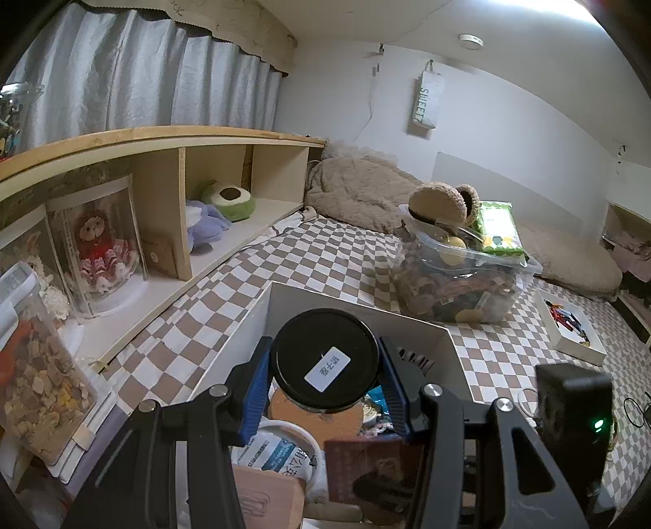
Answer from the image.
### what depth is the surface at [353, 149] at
I'd estimate 1066 millimetres.

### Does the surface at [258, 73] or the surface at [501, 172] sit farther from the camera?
The surface at [501, 172] sits farther back.

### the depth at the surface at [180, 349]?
Roughly 321 millimetres.

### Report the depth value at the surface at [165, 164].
I'd say 319 millimetres.

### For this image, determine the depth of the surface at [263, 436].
Close to 191 millimetres.

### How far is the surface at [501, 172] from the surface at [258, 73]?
Best guess: 1308 millimetres.

